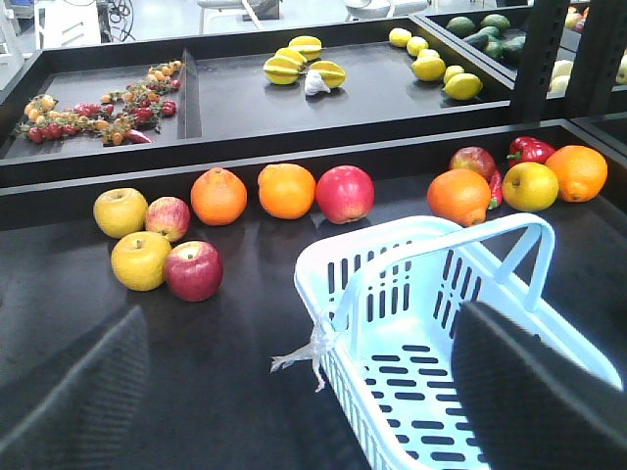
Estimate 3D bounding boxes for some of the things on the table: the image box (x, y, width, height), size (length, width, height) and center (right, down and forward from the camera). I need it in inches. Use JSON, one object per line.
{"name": "red apple", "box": [164, 241, 59, 61], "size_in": [2.8, 2.3, 2.6], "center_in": [-6.2, 2.2, 25.8]}

